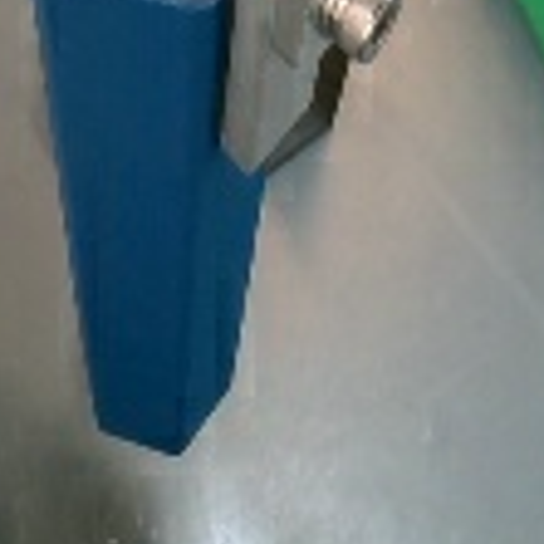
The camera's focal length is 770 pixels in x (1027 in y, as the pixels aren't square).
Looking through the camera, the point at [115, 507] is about 12.5 in away.
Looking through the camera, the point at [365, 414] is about 13.9 in away.
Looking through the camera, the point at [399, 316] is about 14.7 in away.
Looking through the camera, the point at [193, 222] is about 5.8 in away.
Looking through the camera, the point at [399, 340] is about 14.5 in away.
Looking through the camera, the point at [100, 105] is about 4.9 in away.
